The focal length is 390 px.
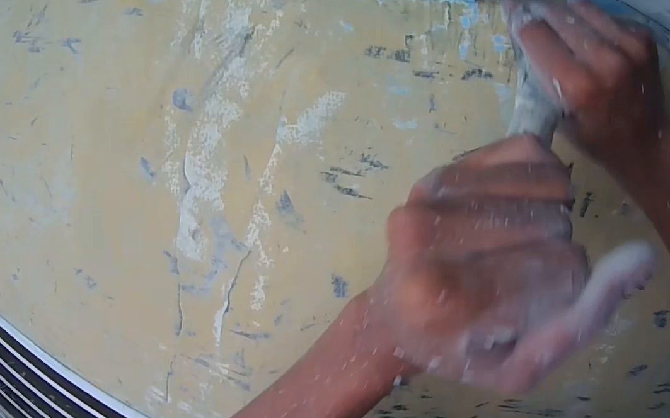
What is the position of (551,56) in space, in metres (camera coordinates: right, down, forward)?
(0.109, -0.081, 0.165)

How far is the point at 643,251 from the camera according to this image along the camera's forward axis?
0.255 metres

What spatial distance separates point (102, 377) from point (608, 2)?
707mm

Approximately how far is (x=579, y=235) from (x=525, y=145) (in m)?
0.186

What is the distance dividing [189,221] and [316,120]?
14.8cm

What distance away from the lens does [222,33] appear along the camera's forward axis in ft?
0.936

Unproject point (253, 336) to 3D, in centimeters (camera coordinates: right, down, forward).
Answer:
(-8.0, 12.2, 35.6)

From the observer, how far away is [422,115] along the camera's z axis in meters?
0.273

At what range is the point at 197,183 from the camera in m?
0.325

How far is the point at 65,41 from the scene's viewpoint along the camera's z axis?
1.047 ft

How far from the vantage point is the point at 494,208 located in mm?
120

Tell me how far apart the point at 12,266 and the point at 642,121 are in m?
0.729

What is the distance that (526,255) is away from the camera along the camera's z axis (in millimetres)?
108

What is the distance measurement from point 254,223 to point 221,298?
0.282ft

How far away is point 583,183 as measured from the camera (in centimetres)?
25.5

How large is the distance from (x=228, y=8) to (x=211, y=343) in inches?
12.52

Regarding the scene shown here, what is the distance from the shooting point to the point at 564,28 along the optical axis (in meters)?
0.166

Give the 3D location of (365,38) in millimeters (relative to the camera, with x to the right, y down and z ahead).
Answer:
(21, -127, 267)
